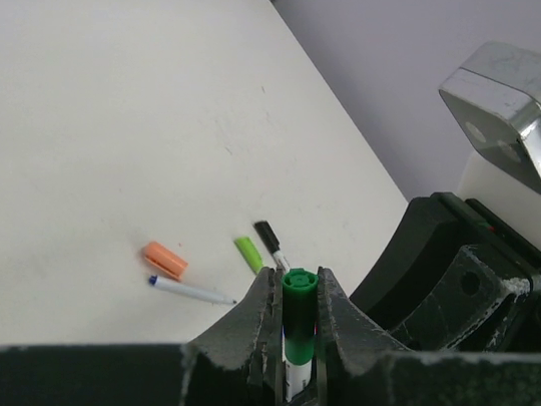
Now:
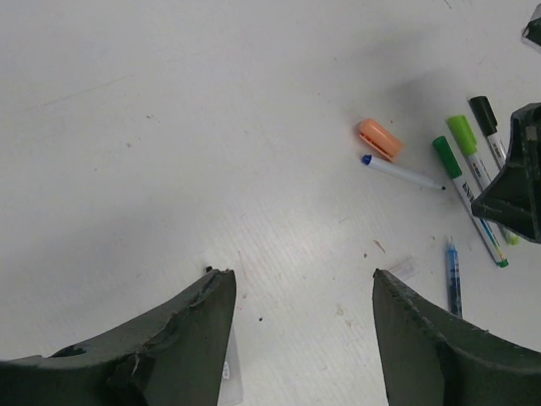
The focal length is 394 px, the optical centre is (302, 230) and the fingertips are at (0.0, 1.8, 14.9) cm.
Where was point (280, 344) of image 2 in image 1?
out of view
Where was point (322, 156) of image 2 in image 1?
[102, 280]
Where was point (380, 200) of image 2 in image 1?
[169, 319]
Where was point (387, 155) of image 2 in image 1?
[173, 274]
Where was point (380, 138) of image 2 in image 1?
[163, 258]
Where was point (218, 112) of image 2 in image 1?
out of view
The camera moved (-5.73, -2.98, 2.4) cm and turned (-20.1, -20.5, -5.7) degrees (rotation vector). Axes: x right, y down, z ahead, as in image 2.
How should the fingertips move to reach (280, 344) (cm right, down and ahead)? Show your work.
Match in image 1: out of view, so can't triangulate
Depth by eye: about 31.4 cm
Right of the camera = (x - centre x) * depth / focal length = (280 - 302) * 31.4 / 394 = -1.8 cm
Down from the camera = (y - centre y) * depth / focal length = (344 - 230) * 31.4 / 394 = 9.1 cm
Offset = (right, down, depth) - fingertips = (-1.8, 9.1, 31.4) - (0.0, 1.8, 14.9) = (-1.8, 7.3, 16.5) cm
Is that point where the fingertips would close? no
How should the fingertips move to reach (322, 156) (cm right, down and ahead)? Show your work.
Match in image 1: (102, 280)
Lens distortion: small
With the camera's turn undone = (102, 280) rotated by (20.1, 20.5, 5.7) degrees = (259, 129)
Shift in x = 259 - 322 = -63 px
Pixels from centre = 259 - 302 = -43 px
Depth = (focal length * move right - pixels from centre * move ahead) / shift = (394 * (-5.73) - (-43) * 2.4) / (-63) = (-2257.62 - (-103.2)) / (-63) = -2154.42 / (-63) = 34.2 cm
Right of the camera = (x - centre x) * depth / focal length = (322 - 302) * 34.2 / 394 = 1.7 cm
Down from the camera = (y - centre y) * depth / focal length = (156 - 230) * 34.2 / 394 = -6.4 cm
Offset = (right, down, depth) - fingertips = (1.7, -6.4, 34.2) - (0.0, 1.8, 14.9) = (1.7, -8.2, 19.3) cm
Is that point where the fingertips would close? no
